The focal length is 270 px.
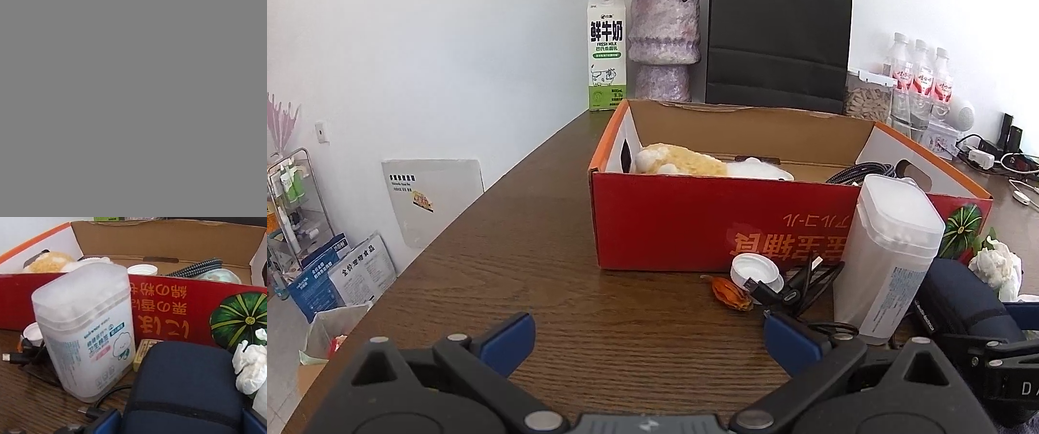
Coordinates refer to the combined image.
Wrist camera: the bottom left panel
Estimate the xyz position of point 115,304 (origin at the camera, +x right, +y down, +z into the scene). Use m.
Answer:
(-0.012, -0.014, 0.177)

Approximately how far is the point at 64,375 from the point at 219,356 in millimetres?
107

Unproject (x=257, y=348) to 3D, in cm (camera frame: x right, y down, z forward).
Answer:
(6.9, 1.2, 13.8)

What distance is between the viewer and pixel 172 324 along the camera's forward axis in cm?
21.7

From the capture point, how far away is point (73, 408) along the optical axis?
0.629 ft

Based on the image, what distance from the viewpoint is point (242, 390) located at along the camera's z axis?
5.29 inches

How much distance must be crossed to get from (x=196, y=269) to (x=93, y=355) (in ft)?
0.446

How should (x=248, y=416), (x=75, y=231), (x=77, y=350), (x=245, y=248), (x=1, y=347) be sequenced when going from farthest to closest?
(x=75, y=231)
(x=245, y=248)
(x=1, y=347)
(x=77, y=350)
(x=248, y=416)

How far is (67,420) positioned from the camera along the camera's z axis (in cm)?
18.2

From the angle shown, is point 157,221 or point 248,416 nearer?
point 248,416

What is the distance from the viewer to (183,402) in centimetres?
12.9

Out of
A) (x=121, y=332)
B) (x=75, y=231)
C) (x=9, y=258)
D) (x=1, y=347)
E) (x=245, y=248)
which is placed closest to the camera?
(x=121, y=332)

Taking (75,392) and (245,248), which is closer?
(75,392)

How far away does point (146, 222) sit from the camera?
0.405 m

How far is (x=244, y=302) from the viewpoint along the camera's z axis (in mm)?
184

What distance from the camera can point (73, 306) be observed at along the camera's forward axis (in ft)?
0.518

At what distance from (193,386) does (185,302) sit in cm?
8.1

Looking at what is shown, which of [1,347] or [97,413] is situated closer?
[97,413]

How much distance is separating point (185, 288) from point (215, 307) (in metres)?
0.027

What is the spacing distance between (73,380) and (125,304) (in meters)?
0.064

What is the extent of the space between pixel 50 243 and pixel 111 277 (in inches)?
10.48

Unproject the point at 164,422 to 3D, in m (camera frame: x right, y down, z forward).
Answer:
(0.014, 0.046, 0.120)

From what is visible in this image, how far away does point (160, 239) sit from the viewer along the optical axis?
16.25 inches
